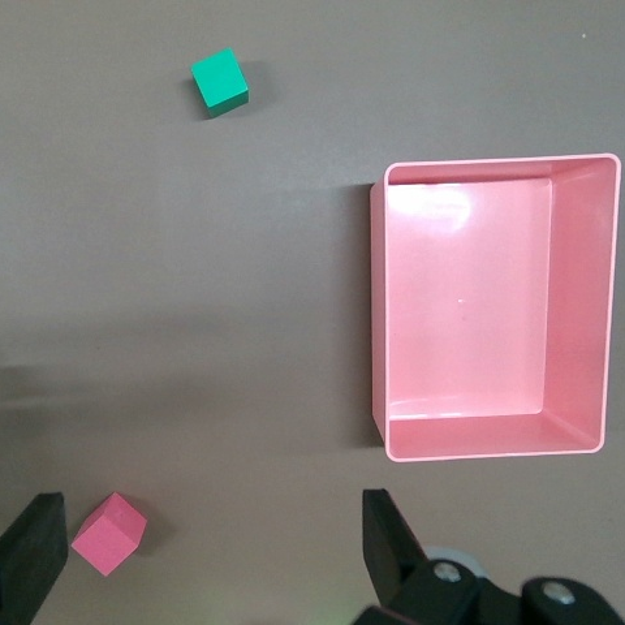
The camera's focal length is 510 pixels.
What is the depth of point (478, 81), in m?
0.589
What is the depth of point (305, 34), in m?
0.583
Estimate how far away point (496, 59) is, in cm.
58.5
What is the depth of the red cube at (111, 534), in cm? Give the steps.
Real span: about 6.8 cm
Endpoints: (90, 515), (131, 552)
Span in pixels = sqrt((131 - 90)^2 + (552 - 515)^2) = 55 px
Distance from the camera = focal length * real span / span in pixels = 510 * 6.8 / 55 = 63.1 cm
